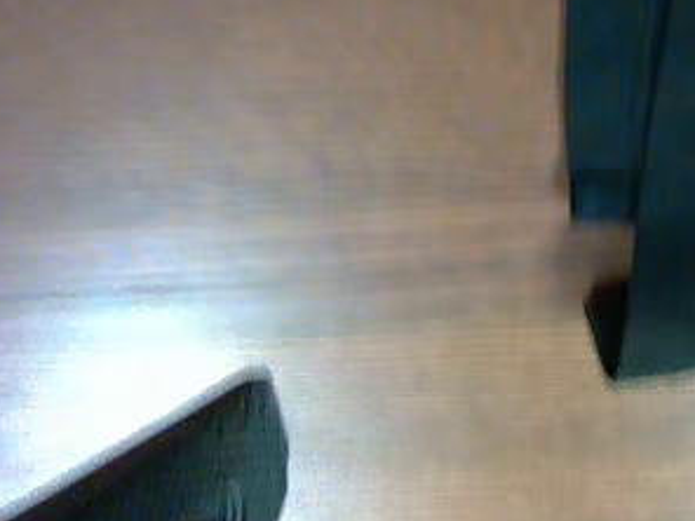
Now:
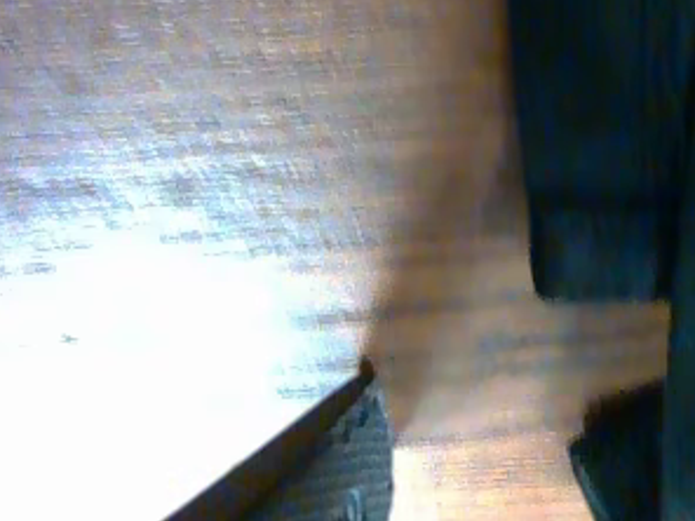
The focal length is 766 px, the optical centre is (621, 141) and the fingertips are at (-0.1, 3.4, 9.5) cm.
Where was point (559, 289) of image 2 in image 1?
[583, 215]
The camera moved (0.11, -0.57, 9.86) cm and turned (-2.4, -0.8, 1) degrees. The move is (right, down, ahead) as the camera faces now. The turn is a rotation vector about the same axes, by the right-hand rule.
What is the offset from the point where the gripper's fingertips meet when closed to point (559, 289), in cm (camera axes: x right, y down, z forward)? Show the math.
In image 1: (583, 215)
Lens distortion: small
Without the rotation = (583, 215) rotated by (2.4, 0.8, -1) degrees = (595, 183)
Parallax in y = 183 - 289 = -106 px
Pixels from centre = 183 - 141 = 42 px
Depth = (focal length * move down - pixels from centre * move ahead) / parallax = (766 * (-0.57) - 42 * 9.86) / (-106) = (-436.62 - 414.12) / (-106) = -850.74 / (-106) = 8.0 cm
Right of the camera = (x - centre x) * depth / focal length = (559 - 621) * 8.0 / 766 = -0.6 cm
Down from the camera = (y - centre y) * depth / focal length = (289 - 141) * 8.0 / 766 = 1.5 cm
From the fingertips = (right, down, depth) - fingertips = (-0.6, 1.5, 8.0) - (-0.1, 3.4, 9.5) = (-0.5, -1.9, -1.5) cm
Is that point where the fingertips would close? no
